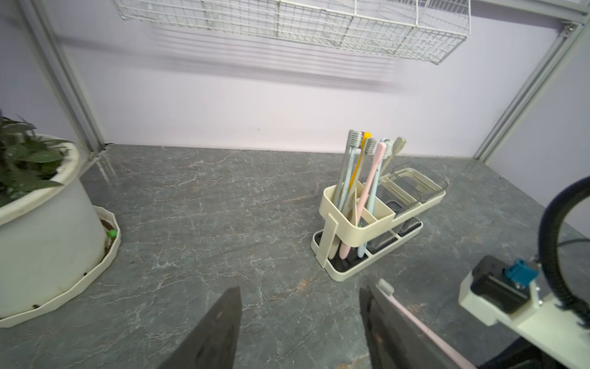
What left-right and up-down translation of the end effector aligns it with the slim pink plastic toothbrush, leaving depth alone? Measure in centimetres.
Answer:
9.5 centimetres right; 1.0 centimetres up
